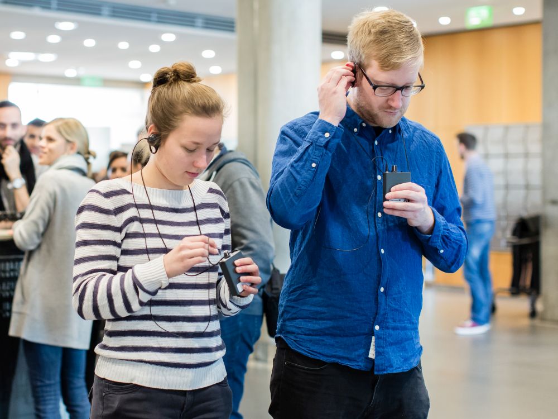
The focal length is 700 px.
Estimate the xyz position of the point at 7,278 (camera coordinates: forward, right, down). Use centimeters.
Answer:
(368, -143, 36)

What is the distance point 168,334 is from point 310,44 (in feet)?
13.2

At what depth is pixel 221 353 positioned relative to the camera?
1.76m

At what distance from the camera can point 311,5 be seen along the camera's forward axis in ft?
17.6

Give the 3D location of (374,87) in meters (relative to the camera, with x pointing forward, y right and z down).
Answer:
(1.69, 0.23, -0.30)

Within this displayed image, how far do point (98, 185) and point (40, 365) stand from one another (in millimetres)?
1843

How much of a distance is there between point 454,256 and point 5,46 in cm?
1202

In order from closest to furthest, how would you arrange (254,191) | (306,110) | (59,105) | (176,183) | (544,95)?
1. (176,183)
2. (254,191)
3. (306,110)
4. (544,95)
5. (59,105)

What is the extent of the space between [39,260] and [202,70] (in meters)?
12.5

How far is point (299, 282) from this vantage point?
1800 mm

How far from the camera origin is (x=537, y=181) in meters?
9.82

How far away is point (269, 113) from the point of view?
17.6 feet

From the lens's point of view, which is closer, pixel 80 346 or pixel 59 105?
pixel 80 346

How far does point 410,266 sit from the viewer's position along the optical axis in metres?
1.80

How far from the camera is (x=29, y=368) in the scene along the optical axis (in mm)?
3229

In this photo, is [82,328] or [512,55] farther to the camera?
[512,55]

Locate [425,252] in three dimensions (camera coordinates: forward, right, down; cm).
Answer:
(184, 39, 11)

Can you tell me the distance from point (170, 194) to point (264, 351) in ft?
13.6

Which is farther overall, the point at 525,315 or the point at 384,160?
the point at 525,315

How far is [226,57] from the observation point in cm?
1342

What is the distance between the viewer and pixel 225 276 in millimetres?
1666

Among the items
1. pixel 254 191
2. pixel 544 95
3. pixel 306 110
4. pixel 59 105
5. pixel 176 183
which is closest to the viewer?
pixel 176 183

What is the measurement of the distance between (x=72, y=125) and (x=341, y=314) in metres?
2.20
